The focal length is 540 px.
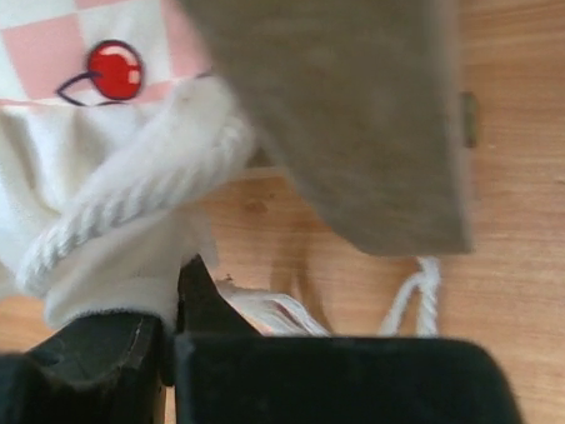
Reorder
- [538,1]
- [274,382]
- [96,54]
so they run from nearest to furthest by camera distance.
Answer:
[274,382]
[96,54]
[538,1]

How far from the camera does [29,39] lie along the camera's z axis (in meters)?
0.100

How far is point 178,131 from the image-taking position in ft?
0.337

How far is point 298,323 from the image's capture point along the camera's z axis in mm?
225

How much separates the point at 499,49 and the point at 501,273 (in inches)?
3.16

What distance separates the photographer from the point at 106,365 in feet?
0.227

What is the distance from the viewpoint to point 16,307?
28.2cm

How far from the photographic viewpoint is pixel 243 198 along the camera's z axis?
23.7 cm

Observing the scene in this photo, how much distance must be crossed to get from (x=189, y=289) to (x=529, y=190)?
14.2 cm

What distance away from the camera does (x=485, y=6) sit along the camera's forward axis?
205 mm

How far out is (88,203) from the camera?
0.342 ft

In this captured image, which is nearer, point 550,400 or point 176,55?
point 176,55

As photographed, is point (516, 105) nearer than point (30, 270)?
No

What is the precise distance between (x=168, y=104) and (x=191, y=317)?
4.3cm

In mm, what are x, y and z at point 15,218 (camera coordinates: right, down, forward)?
(-63, 2, 118)

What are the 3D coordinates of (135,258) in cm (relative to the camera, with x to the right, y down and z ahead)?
(-3.2, 1.0, 11.4)

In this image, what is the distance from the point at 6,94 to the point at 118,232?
0.039 metres

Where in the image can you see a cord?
(134, 196)
